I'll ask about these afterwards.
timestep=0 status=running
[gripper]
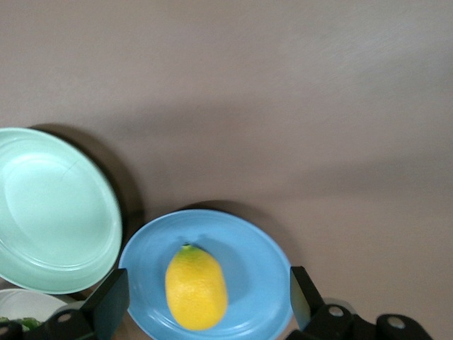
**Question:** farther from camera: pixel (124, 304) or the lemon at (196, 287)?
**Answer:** the lemon at (196, 287)

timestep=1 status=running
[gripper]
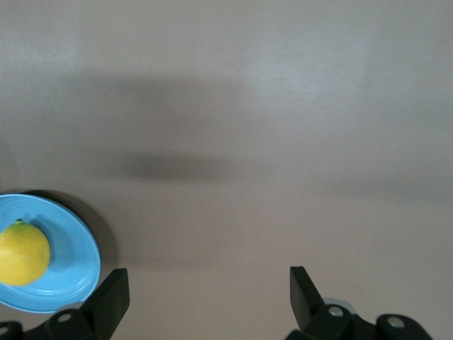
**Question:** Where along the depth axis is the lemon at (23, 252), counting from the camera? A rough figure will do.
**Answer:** 346 millimeters

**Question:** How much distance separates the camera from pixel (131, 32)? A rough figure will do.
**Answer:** 318 millimeters

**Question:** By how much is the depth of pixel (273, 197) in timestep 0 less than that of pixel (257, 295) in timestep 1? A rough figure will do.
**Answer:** 145 millimeters

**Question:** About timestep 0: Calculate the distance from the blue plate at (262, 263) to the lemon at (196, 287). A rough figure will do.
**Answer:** 78 millimeters

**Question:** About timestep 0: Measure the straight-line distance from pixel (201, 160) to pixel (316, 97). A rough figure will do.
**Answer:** 127 millimeters

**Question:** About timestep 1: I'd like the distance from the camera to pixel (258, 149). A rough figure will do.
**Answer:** 360 millimeters

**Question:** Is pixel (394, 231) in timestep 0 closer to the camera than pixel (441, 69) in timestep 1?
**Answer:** yes

